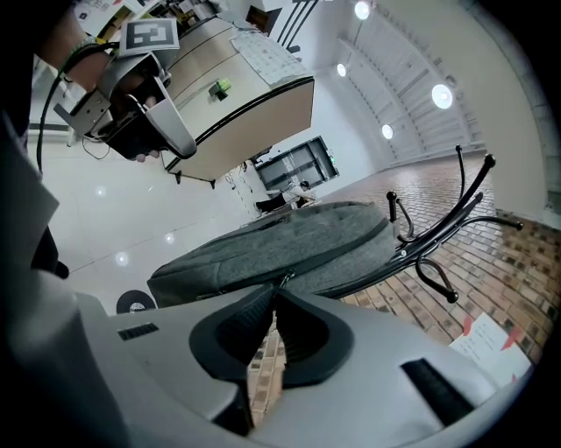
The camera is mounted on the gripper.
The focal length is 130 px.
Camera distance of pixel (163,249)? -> The camera is 922 millimetres from pixel (163,249).
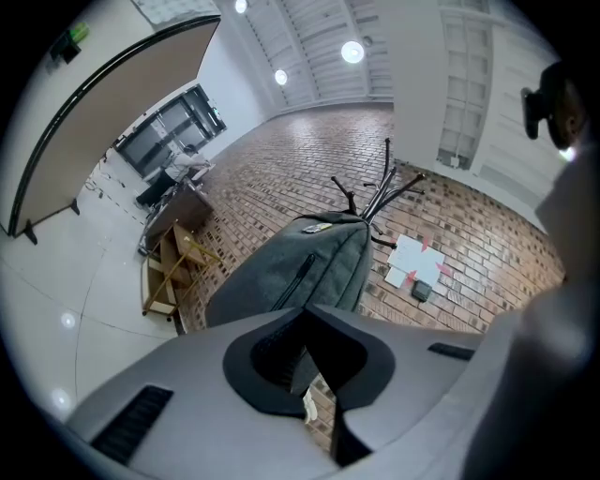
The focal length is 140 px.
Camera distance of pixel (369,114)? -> The camera is 1939 millimetres from pixel (369,114).
